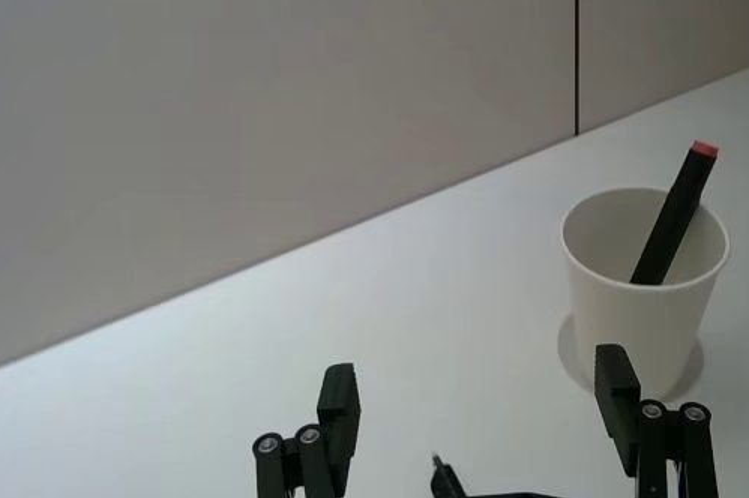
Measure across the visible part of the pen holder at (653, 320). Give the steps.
True size ~ 7.7 cm
Edges: (567, 263), (701, 315)
Size in pixels = sqrt((701 - 567)**2 + (315 - 263)**2) = 144 px
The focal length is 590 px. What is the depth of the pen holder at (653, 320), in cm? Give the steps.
Distance = focal length * true size / size in pixels = 590 * 7.7 / 144 = 31.5 cm
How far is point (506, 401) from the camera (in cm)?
36.4
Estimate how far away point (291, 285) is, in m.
0.463
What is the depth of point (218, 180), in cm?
43.5
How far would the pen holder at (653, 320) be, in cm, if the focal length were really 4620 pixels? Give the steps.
Distance = focal length * true size / size in pixels = 4620 * 7.7 / 144 = 247.0 cm
